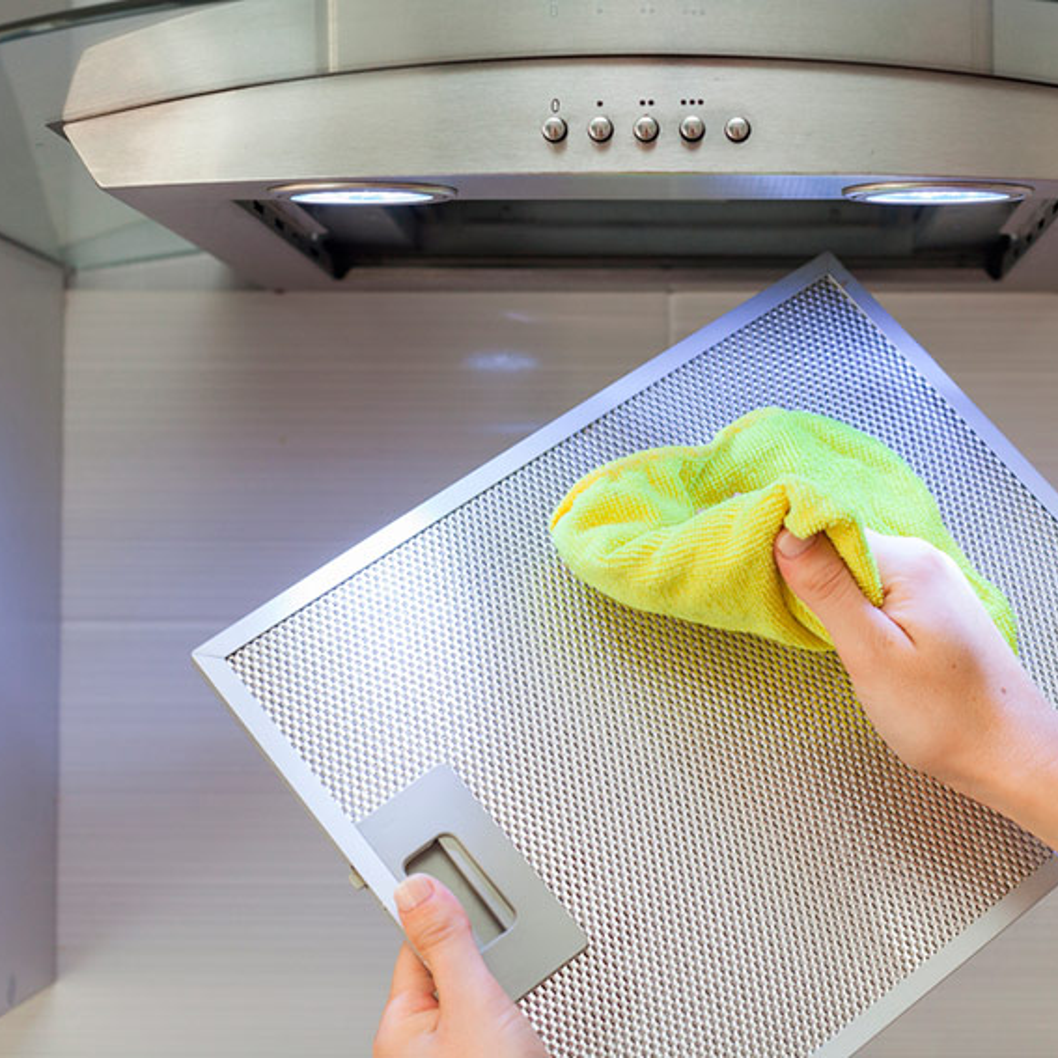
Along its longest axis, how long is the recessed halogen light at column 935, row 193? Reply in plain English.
It comes to about 7.1 centimeters.
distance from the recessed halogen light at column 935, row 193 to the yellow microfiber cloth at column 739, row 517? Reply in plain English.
Straight line: 15.7 centimeters.
